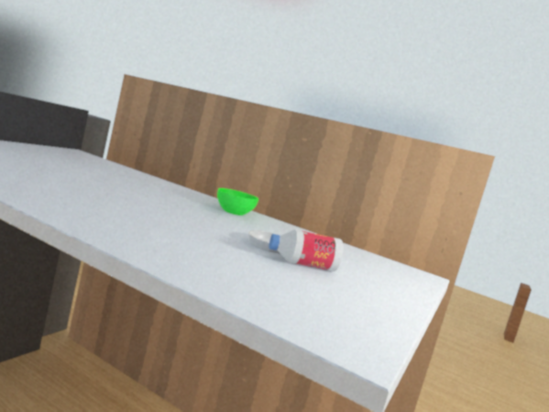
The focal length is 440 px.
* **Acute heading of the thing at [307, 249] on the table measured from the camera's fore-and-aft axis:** 78°
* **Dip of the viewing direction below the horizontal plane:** 8°
